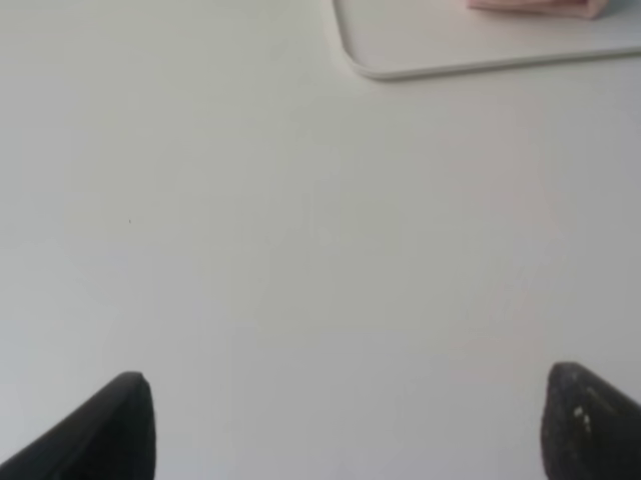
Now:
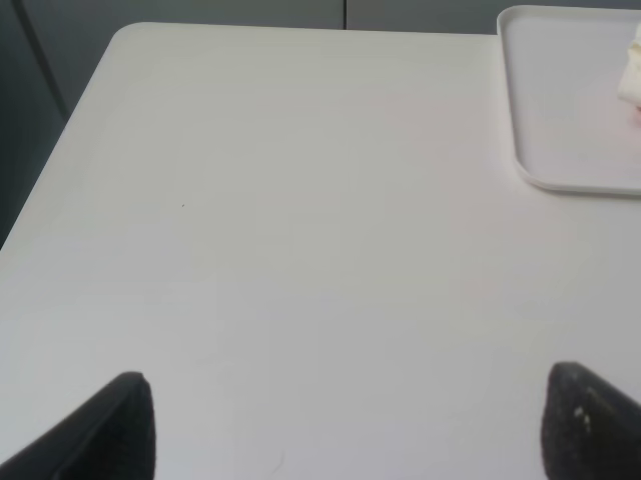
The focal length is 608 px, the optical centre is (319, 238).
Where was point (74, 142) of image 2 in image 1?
out of view
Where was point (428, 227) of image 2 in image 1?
[268, 140]
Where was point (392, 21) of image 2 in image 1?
out of view
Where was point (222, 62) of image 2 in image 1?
out of view
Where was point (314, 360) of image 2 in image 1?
[174, 309]
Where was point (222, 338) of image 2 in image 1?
[69, 309]
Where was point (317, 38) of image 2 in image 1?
out of view
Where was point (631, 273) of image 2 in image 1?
[467, 150]
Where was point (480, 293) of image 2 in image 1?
[329, 201]
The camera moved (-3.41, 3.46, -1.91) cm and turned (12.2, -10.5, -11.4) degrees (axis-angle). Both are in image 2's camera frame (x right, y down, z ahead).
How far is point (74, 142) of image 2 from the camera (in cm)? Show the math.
Match in image 1: out of view, so can't triangulate
Estimated depth: about 53.5 cm
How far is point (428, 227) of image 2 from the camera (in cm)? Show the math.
Match in image 1: (268, 140)
Lens distortion: small
Corrected for the turn = (268, 140) rotated by (-12.2, 10.5, 11.4) degrees = (387, 273)
Shift in y = 273 - 227 = 46 px
Pixels from centre = 273 - 238 = 35 px
Depth = (focal length * move down - pixels from centre * move ahead) / shift = (608 * 3.46 - 35 * (-1.91)) / 46 = (2103.68 - (-66.85)) / 46 = 2170.53 / 46 = 47.2 cm
